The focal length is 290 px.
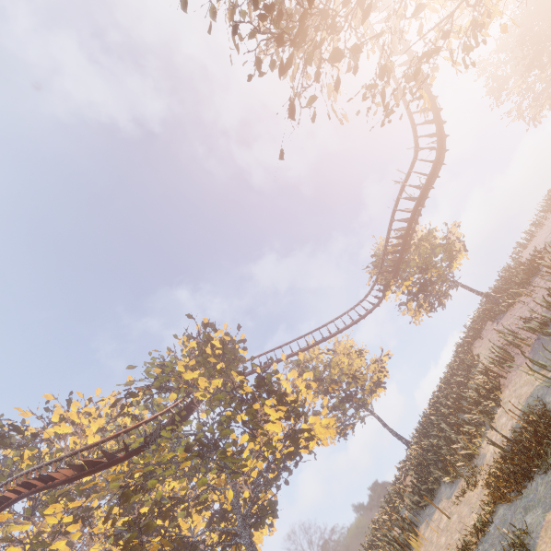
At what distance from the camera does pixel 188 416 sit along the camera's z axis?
20325 millimetres

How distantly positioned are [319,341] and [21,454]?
29.7 meters

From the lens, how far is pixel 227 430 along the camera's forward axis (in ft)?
52.6

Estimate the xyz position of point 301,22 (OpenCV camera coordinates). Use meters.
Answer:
(0.57, -5.39, 6.44)

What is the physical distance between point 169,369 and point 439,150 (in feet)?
74.6

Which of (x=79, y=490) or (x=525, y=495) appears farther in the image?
(x=79, y=490)

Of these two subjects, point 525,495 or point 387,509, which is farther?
point 387,509

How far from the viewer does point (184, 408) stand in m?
19.8

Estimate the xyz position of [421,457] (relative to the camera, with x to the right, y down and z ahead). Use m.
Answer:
(9.79, 12.21, 19.14)

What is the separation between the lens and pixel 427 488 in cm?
1612

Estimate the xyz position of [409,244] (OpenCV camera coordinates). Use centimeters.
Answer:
(1155, -259, 2511)

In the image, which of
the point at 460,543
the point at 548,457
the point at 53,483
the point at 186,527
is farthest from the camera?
the point at 186,527

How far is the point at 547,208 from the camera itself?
98.1 feet

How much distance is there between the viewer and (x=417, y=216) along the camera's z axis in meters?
22.0

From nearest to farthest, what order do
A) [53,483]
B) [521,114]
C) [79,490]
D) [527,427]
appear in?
[527,427] → [53,483] → [79,490] → [521,114]

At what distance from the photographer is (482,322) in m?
27.7

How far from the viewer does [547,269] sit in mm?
17782

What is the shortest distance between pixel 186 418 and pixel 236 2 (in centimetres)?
2193

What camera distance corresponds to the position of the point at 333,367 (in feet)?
91.8

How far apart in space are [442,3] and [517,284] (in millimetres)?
19147

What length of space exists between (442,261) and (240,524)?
2325 cm

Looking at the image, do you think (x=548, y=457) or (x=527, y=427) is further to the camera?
(x=527, y=427)

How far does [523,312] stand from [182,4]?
72.8ft
